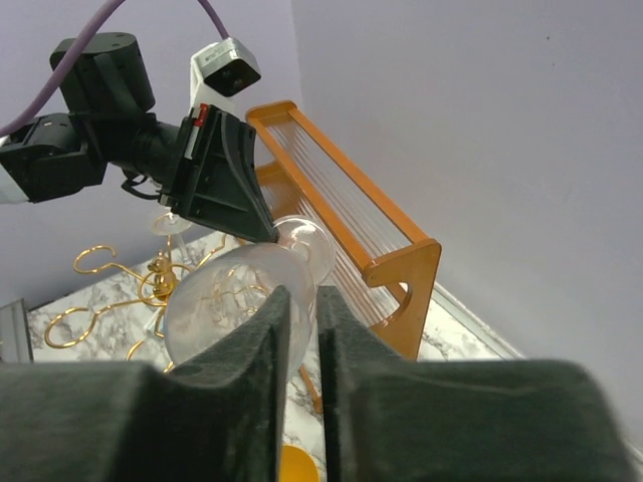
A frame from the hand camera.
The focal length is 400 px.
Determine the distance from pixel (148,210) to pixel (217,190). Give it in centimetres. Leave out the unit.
64
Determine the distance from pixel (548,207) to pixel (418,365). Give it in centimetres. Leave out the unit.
61
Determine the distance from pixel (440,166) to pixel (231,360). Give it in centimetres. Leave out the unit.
68
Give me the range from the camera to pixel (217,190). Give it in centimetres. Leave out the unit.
35
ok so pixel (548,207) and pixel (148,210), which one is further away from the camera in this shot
pixel (148,210)
